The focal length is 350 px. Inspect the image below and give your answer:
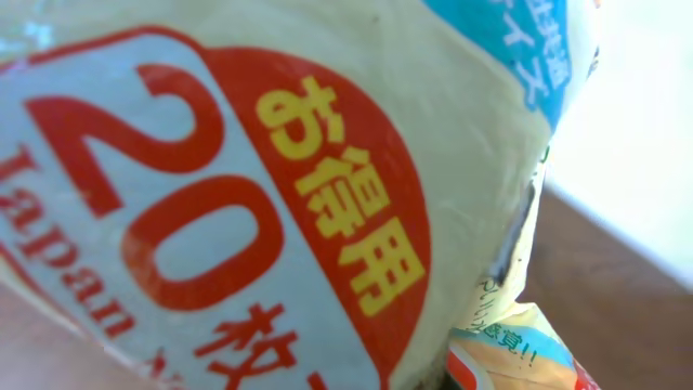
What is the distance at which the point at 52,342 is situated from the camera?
145 mm

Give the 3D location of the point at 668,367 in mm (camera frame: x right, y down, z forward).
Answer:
(443, 237, 476)

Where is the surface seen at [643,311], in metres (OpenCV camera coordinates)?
(0.392, 0.154, 0.454)

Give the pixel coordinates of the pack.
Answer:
(271, 185)

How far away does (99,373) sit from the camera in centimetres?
15.2

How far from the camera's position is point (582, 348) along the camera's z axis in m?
0.365

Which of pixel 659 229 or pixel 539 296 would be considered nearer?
pixel 539 296

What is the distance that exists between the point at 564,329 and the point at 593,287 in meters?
0.078

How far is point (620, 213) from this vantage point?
1.248 feet

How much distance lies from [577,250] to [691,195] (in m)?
0.107

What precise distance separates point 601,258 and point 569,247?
0.075 meters

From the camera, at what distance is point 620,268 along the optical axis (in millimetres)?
432

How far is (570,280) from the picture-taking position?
0.365 m

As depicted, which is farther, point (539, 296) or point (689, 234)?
point (689, 234)

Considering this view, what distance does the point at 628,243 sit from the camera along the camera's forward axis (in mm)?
437

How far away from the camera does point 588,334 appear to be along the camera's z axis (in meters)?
0.375

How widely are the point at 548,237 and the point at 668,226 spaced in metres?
0.147
